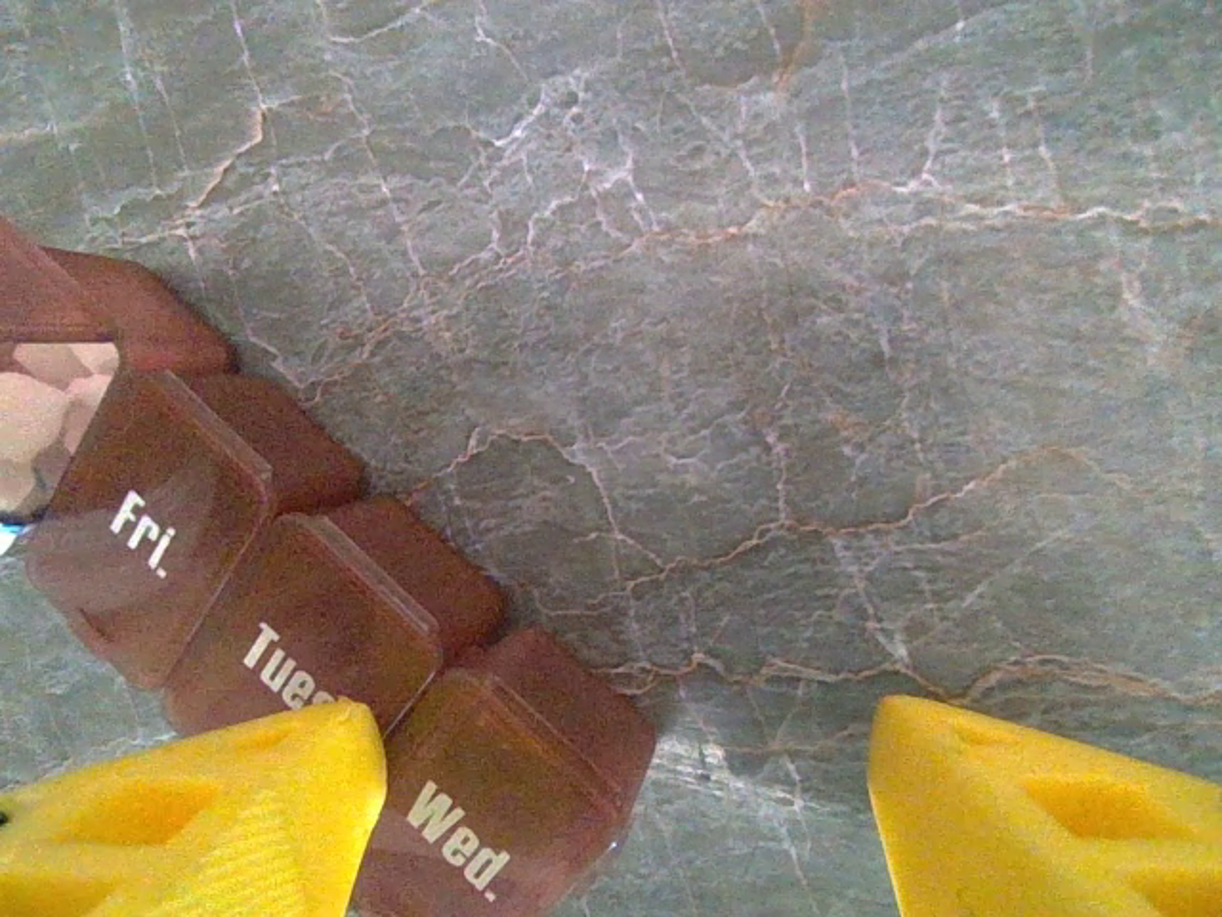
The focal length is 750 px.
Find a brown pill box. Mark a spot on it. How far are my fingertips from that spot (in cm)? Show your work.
Where the fingertips would meet: at (621, 733), depth: about 9.3 cm
Brown pill box: at (520, 759), depth: about 8.8 cm
Ahead = object depth - fingertip depth = 8.8 - 9.3 = -0.5 cm
Right of the fingertips: about -1.2 cm
Down from the fingertips: about 0.1 cm
Distance = sqrt(ahead^2 + right^2 + down^2) = sqrt((-0.5)^2 + (-1.2)^2 + 0.1^2) = 1.3 cm
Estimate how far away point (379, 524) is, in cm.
10.0
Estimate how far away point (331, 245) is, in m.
0.111
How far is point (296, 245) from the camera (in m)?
0.112
